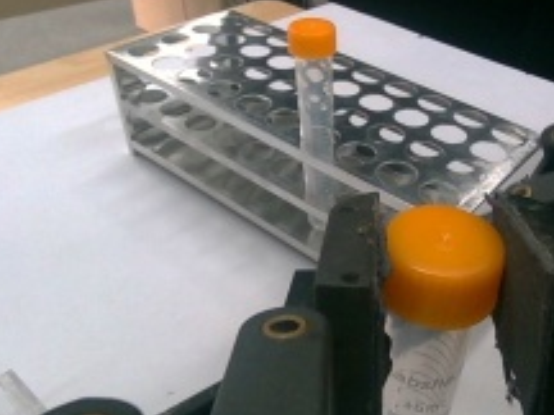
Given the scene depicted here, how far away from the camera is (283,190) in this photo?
29.3cm

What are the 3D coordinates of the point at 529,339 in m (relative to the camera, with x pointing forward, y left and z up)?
(0.079, -0.038, -0.020)

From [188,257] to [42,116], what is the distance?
0.645 feet

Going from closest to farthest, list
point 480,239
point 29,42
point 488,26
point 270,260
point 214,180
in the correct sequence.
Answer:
point 480,239, point 270,260, point 214,180, point 488,26, point 29,42

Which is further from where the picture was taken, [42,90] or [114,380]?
[42,90]

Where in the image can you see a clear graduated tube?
[439, 267]

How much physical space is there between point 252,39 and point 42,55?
2030 millimetres

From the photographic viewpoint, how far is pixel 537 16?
1059 mm

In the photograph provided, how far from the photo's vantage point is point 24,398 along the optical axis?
0.563ft

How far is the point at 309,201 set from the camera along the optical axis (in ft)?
0.93

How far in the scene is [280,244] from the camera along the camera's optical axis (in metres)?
0.33

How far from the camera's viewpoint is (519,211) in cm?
9.4

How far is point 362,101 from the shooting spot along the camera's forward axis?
0.30 meters

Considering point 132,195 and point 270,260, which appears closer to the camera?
point 270,260

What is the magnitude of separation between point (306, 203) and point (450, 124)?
3.37 inches

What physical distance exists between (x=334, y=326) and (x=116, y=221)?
288 millimetres

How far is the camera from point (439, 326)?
0.10m

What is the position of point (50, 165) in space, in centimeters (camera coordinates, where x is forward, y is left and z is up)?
(39.5, 14.4, 2.7)
